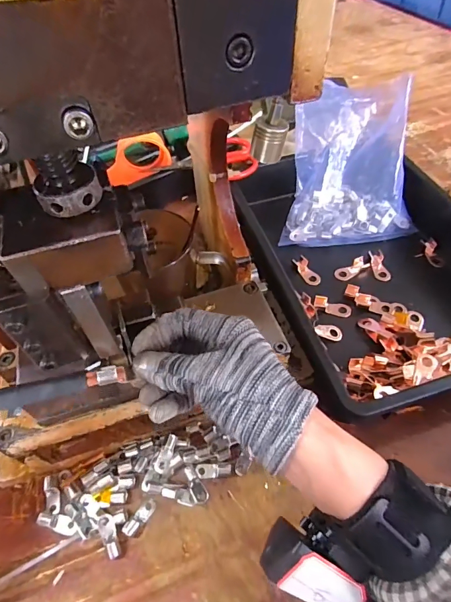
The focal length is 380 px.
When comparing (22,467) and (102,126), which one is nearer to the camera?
(102,126)

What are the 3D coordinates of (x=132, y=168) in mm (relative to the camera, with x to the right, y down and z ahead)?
(-134, -191, 548)

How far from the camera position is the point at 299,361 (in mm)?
386

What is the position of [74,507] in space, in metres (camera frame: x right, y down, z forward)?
(-0.127, 0.174, 0.320)

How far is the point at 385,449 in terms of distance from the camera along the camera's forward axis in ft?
1.14

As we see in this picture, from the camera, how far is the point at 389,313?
1.397ft

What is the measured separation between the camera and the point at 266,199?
582 mm

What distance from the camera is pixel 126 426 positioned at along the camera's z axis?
1.166 ft

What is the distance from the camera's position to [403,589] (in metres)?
0.20

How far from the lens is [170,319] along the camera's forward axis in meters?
0.26

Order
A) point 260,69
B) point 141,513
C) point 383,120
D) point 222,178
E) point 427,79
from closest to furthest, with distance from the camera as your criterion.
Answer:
point 260,69
point 141,513
point 222,178
point 383,120
point 427,79

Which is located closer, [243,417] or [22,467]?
[243,417]

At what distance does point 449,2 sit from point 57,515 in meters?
1.39

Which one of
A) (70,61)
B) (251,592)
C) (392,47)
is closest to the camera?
(70,61)

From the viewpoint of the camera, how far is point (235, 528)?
315 millimetres

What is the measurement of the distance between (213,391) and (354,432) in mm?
198

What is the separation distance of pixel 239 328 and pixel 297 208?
12.68 inches

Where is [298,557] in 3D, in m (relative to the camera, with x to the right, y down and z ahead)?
(0.041, 0.144, 0.214)

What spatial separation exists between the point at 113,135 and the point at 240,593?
32.3cm

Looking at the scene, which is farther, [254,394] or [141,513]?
[141,513]

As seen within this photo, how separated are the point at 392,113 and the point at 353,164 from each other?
0.250 feet

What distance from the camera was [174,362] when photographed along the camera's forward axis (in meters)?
0.23

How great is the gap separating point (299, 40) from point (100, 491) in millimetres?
354
